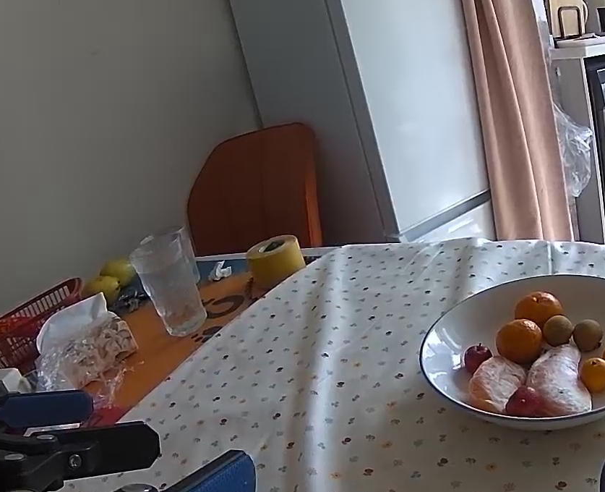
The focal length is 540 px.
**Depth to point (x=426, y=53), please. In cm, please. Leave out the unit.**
120.7

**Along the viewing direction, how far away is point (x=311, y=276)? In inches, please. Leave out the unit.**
28.6

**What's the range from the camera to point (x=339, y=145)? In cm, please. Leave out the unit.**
129.1

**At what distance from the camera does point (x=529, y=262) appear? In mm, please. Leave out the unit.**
584

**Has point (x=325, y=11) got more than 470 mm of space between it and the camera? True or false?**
True.

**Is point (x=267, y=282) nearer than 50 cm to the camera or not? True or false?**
False.

